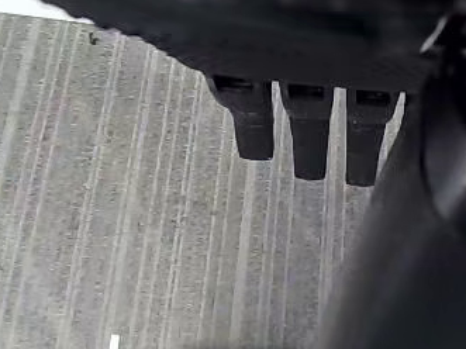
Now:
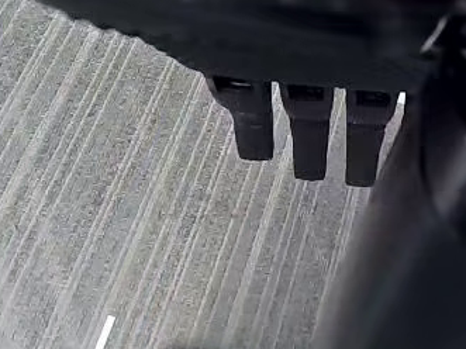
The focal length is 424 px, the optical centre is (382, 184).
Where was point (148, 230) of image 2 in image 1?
[131, 243]
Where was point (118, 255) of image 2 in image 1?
[108, 274]
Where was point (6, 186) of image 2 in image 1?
out of view
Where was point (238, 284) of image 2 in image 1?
[234, 279]
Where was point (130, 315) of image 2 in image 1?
[133, 331]
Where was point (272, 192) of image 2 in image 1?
[248, 181]
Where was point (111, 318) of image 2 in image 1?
[116, 337]
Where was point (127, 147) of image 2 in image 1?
[89, 164]
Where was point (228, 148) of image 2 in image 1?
[194, 145]
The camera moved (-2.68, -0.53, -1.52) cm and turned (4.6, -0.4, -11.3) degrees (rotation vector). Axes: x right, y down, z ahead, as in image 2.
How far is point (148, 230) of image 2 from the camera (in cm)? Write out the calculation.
Same point in image 1: (131, 243)
Lens distortion: small
Corrected for the turn = (131, 243) rotated by (-4.6, 0.4, 11.3) degrees = (122, 227)
Parallax in x = 122 − 148 = -26 px
Pixels from centre = 122 − 382 = -260 px
Depth = (focal length × move right − pixels from centre × move ahead) ÷ parallax = (424 × (-2.68) − (-260) × (-1.52)) ÷ (-26) = (-1136.32 − 395.2) ÷ (-26) = -1531.52 ÷ (-26) = 58.9 cm
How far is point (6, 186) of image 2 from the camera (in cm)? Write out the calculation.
Same point in image 1: out of view, so can't triangulate
Depth ≈ 58.5 cm
